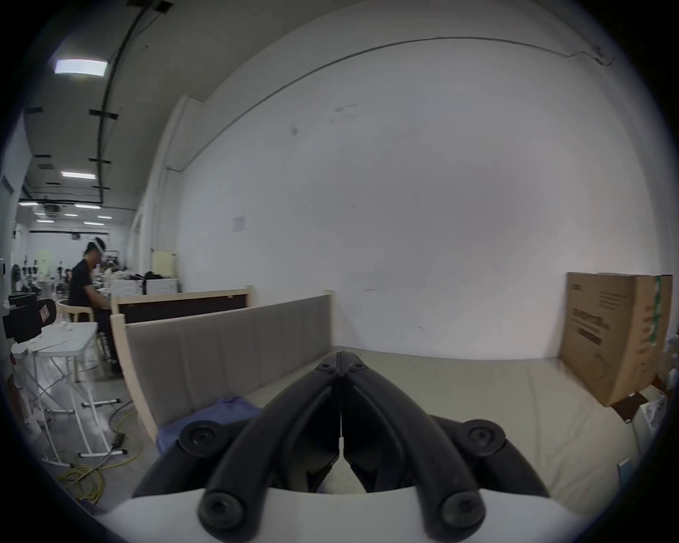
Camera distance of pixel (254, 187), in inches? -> 69.1 in, roughly.
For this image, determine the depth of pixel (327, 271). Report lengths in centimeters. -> Depth: 137.2 cm.
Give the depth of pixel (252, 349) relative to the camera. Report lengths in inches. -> Roughly 28.7 in from the viewpoint.
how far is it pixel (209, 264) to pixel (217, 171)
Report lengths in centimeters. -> roughly 126.6 cm
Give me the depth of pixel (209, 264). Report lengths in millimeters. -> It's about 2209 mm away.
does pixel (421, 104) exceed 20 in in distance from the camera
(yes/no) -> Yes
